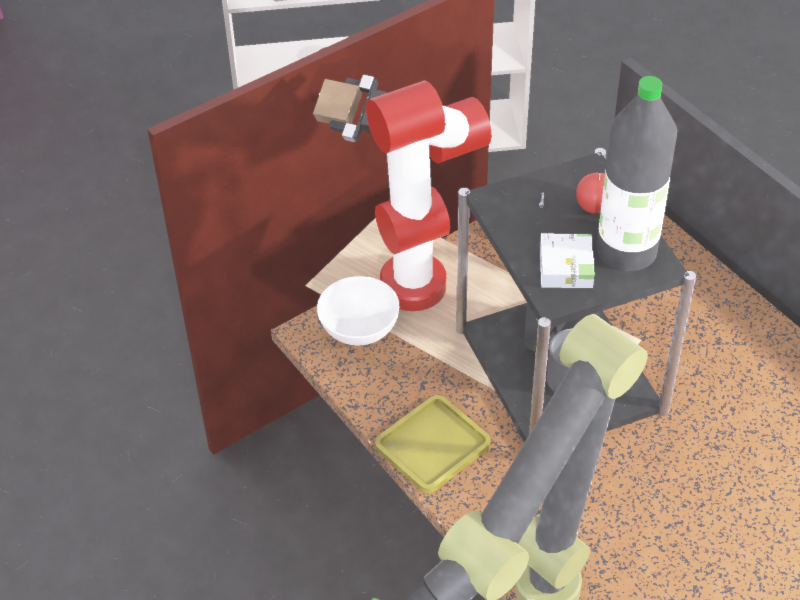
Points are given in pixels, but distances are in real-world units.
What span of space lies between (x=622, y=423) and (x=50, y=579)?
1305mm

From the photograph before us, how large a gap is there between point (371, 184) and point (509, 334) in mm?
622

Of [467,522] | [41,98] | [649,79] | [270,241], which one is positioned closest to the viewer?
[467,522]

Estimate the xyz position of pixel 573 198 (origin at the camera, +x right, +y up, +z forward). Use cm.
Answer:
(26.0, 15.2, 221.7)

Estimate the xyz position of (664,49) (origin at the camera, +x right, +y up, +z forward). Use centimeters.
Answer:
(73.0, 69.1, 407.7)

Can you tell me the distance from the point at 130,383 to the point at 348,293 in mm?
1002

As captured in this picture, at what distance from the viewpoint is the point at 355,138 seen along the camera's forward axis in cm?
252.6

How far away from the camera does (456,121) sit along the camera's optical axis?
7.862 feet

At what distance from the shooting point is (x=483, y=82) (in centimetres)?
295.1

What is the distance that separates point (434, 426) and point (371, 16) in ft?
6.95

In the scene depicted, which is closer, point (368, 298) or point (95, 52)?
point (368, 298)

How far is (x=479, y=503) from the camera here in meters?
2.24

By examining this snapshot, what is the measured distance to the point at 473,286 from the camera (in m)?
2.54

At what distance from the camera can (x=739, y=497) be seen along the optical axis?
224.2cm

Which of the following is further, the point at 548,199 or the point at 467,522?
the point at 548,199

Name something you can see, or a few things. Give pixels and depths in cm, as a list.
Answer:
- box (566, 261): 209.1 cm

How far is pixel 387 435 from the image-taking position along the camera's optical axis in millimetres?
2319

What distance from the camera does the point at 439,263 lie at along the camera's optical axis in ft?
8.28
